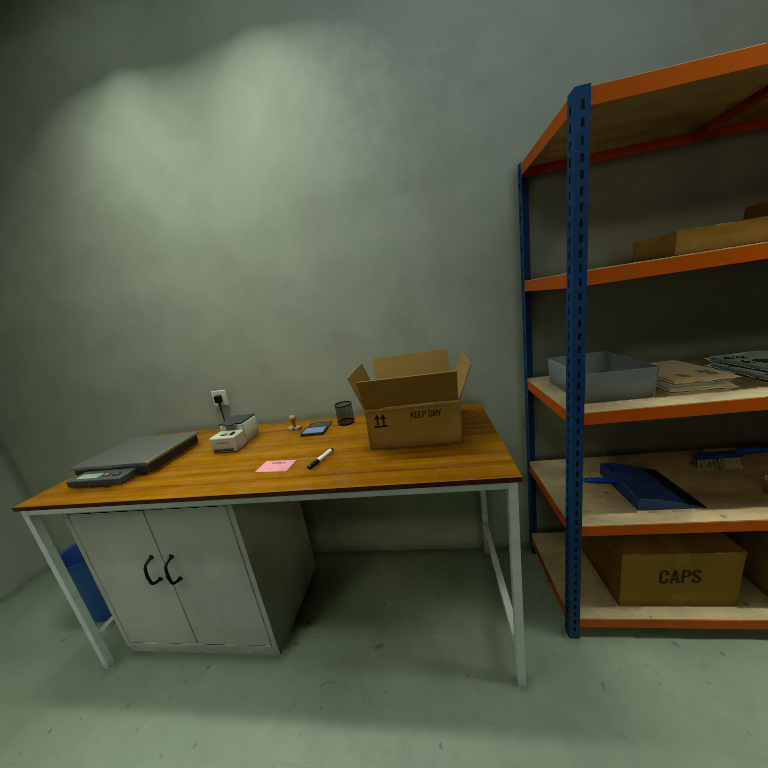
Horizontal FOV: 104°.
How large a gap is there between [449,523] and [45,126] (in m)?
2.69

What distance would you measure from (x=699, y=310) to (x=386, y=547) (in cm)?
185.2

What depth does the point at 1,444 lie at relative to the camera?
187.2cm

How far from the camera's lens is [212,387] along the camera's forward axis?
158.6 centimetres

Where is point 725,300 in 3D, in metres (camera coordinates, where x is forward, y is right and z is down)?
(1.200, 1.369, -0.335)

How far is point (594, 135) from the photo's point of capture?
97.0 cm

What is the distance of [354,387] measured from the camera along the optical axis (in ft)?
3.54

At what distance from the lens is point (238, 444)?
1298 mm

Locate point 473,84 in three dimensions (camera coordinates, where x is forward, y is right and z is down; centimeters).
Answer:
(111.1, 33.2, -111.1)

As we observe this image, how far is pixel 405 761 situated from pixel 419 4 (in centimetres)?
252.9

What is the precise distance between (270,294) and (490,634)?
176.1 centimetres

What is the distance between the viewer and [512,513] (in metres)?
0.88

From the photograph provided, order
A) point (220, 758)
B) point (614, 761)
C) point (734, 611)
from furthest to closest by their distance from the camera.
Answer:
1. point (734, 611)
2. point (220, 758)
3. point (614, 761)

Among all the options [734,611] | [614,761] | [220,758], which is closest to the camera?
[614,761]

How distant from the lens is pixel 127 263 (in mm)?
1457

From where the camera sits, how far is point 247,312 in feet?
4.76

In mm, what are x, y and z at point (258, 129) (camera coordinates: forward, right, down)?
(1235, -518, -1050)

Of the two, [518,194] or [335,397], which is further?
[335,397]

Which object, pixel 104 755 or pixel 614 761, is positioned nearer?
pixel 614 761

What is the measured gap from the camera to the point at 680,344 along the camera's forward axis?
126.3cm

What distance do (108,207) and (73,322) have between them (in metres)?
0.64

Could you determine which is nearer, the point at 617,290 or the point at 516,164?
the point at 516,164

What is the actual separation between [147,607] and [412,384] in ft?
4.90
